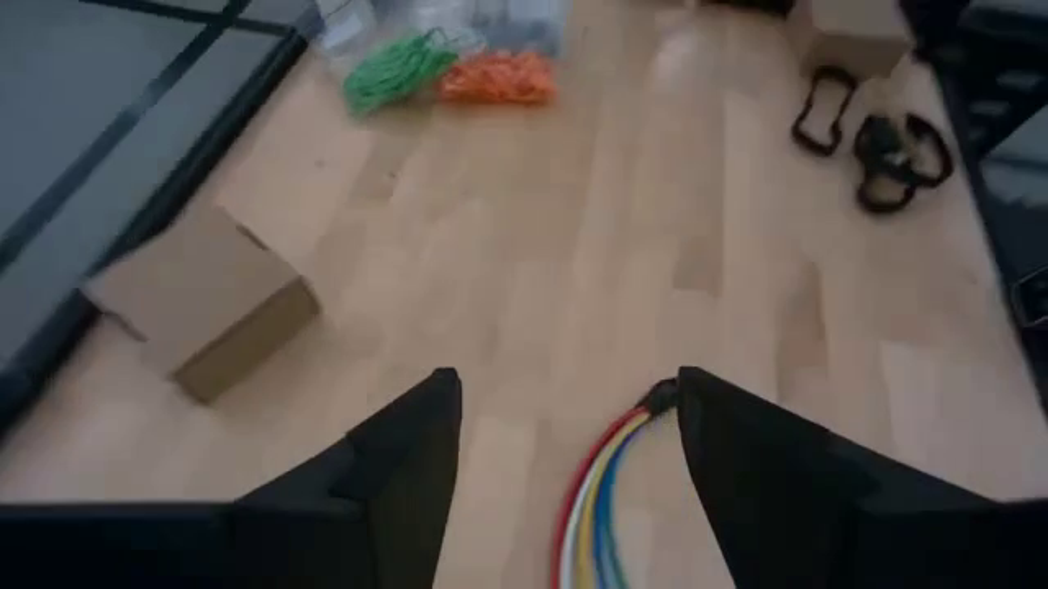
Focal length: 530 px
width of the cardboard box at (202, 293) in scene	98 millimeters
